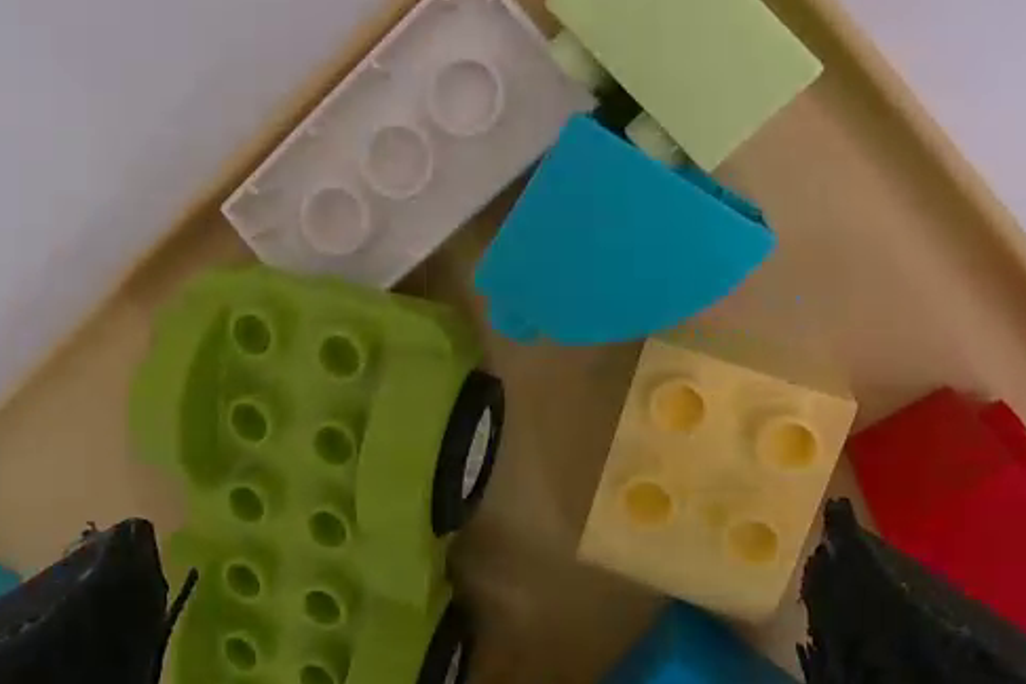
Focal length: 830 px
If the red block @ (972, 495) were shoved sideways into the white block @ (461, 98), which side of the red block @ (972, 495) would take the hit, left or right, as the camera sees it?
A. right
B. left
=> B. left
Compared with the blue curved block @ (615, 245), does the red block @ (972, 495) have more room between it and the photo's bottom edge?
A. yes
B. no
=> B. no
To drag the white block @ (461, 98) away from the blue curved block @ (615, 245), should I pull it leftward in the picture?
A. no
B. yes
=> B. yes
If the items were numbered upward starting from the bottom of the picture, which of the red block @ (972, 495) or the blue curved block @ (615, 245) gets the smaller number?
A. the red block
B. the blue curved block
=> A. the red block
Suppose the pale green block @ (676, 28) and the red block @ (972, 495) swapped spots. In the image, which side of the pale green block @ (676, 28) would the red block @ (972, 495) then be on: right or left?
A. right
B. left
=> B. left
